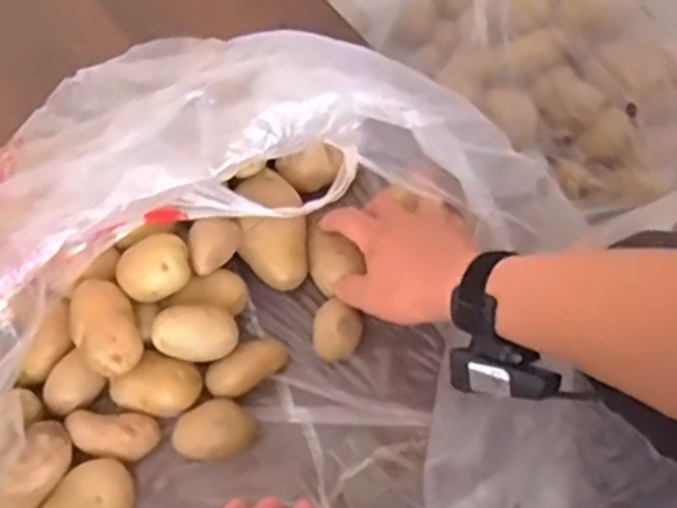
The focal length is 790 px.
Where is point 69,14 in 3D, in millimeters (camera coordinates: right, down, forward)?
(-295, -263, 865)

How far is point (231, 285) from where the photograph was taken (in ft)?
2.126

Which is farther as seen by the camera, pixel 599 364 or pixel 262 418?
pixel 262 418

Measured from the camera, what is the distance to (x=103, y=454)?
602mm

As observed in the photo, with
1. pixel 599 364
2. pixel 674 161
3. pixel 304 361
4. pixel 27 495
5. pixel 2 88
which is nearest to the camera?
pixel 599 364

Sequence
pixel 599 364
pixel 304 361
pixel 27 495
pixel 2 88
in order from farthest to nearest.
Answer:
pixel 2 88, pixel 304 361, pixel 27 495, pixel 599 364

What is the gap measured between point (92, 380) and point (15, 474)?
8.8 centimetres

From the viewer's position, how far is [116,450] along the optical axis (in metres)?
0.602

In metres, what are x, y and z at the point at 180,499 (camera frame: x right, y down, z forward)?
(-0.124, 0.192, 0.614)

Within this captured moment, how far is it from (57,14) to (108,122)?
0.349 m

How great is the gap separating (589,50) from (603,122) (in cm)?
7.7

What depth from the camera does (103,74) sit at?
2.320 ft

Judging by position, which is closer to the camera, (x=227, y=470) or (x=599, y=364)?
(x=599, y=364)

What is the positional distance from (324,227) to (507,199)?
152mm

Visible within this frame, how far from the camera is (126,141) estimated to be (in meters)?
0.550

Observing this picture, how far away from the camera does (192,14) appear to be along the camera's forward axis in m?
0.844

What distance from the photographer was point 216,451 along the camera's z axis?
0.599m

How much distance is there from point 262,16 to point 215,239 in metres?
0.301

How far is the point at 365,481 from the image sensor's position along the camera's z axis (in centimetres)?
61.3

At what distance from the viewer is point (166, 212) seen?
0.638 meters

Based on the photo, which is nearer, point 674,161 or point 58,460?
point 58,460

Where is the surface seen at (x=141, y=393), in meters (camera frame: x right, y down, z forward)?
(-0.154, 0.109, 0.612)

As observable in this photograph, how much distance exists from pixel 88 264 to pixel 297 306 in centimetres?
17.6
